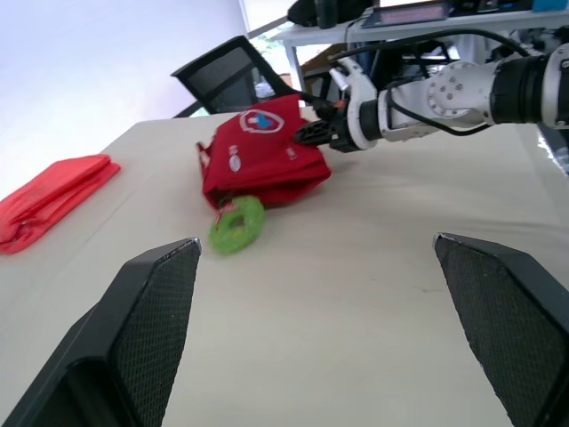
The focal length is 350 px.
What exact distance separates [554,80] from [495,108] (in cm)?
4.4

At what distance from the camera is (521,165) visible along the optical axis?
0.405 meters

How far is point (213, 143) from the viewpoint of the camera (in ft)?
1.623

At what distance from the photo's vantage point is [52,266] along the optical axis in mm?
446

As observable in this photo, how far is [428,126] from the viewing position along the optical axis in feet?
1.132

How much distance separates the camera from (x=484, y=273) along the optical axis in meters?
0.079

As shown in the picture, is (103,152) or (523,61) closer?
(523,61)

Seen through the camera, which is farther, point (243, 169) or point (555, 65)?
point (243, 169)

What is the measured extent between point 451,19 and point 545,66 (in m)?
1.056

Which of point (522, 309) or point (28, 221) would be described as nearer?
point (522, 309)

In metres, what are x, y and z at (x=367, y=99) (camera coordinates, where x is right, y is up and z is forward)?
(0.092, 0.129, 0.390)

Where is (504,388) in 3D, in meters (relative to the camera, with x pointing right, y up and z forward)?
(0.046, -0.036, 0.072)

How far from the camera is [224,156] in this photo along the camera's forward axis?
45.6cm

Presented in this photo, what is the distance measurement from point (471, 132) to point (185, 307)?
35.2 cm

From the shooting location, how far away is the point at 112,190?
0.583 metres

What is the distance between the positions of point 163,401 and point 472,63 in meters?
0.361

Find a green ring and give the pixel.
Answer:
[236,224]

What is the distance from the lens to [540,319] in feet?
0.199
